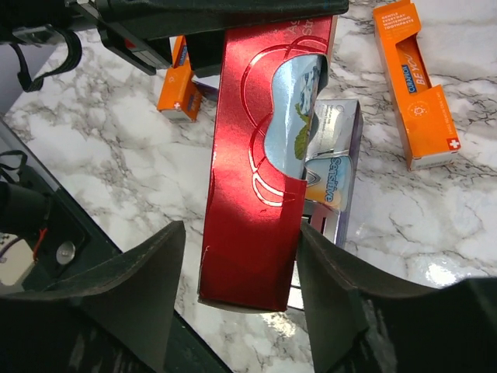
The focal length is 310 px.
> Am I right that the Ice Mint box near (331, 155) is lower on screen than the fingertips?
no
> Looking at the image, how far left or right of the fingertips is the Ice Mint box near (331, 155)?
0.08m right
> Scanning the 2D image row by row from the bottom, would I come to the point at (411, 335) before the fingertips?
yes
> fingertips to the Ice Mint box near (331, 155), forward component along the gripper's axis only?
0.11m
